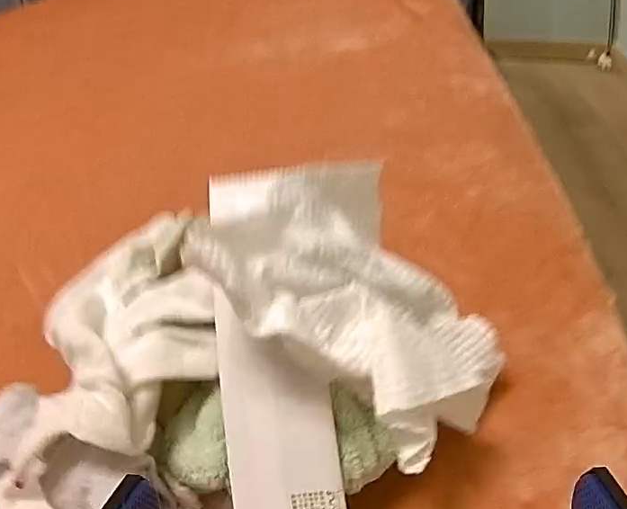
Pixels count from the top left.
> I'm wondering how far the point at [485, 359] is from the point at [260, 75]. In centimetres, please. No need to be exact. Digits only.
44
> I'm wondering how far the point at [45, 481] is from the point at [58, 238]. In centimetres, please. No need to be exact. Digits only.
26
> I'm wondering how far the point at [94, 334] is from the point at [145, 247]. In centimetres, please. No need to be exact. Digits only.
6
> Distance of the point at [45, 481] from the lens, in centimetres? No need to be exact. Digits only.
19
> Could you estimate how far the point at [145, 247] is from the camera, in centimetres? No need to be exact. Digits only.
25
